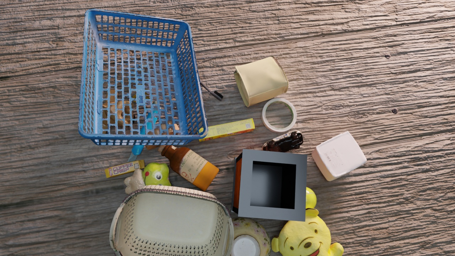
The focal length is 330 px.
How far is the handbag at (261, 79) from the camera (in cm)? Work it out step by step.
Edge pixels: (238, 89), (284, 72)
Actual size ≈ 13.0 cm
Apparent size = √((284 - 238)² + (89 - 72)²) = 49 px
Depth = focal length · actual size / apparent size = 330 · 13.0 / 49 = 87.6 cm
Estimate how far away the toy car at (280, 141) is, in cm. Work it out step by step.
Edge pixels: (262, 149), (303, 137)
Actual size ≈ 11.1 cm
Apparent size = √((303 - 262)² + (149 - 137)²) = 43 px
Depth = focal length · actual size / apparent size = 330 · 11.1 / 43 = 85.2 cm
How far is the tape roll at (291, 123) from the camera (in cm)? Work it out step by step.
Edge pixels: (261, 115), (296, 115)
Actual size ≈ 9.5 cm
Apparent size = 296 - 261 = 35 px
Depth = focal length · actual size / apparent size = 330 · 9.5 / 35 = 89.6 cm
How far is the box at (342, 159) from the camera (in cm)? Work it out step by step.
Edge pixels: (317, 167), (358, 144)
Actual size ≈ 12.3 cm
Apparent size = √((358 - 317)² + (167 - 144)²) = 47 px
Depth = focal length · actual size / apparent size = 330 · 12.3 / 47 = 86.4 cm
